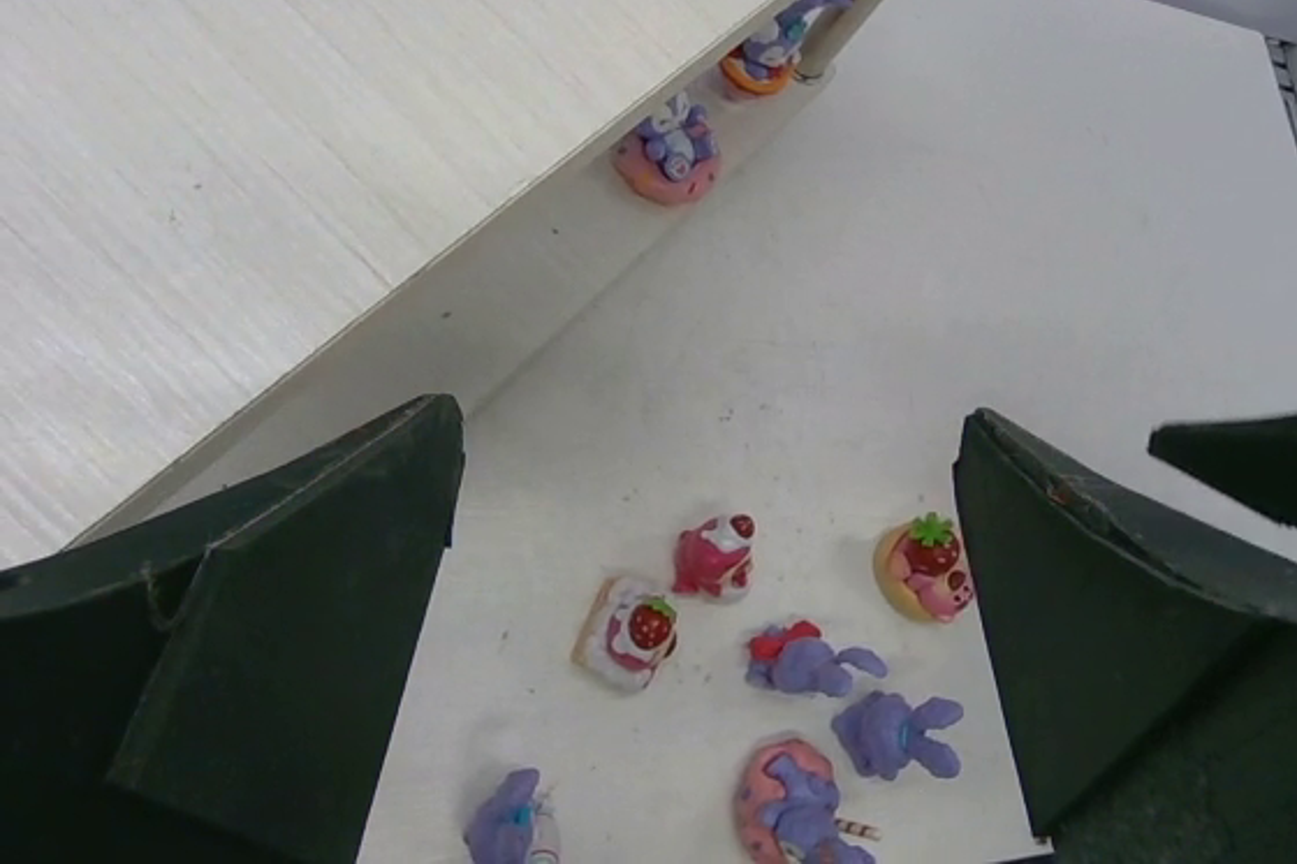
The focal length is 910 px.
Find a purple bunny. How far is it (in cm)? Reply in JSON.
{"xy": [883, 735], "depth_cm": 48.4}
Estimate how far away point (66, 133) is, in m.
0.15
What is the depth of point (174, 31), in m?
0.16
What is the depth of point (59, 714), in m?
0.06
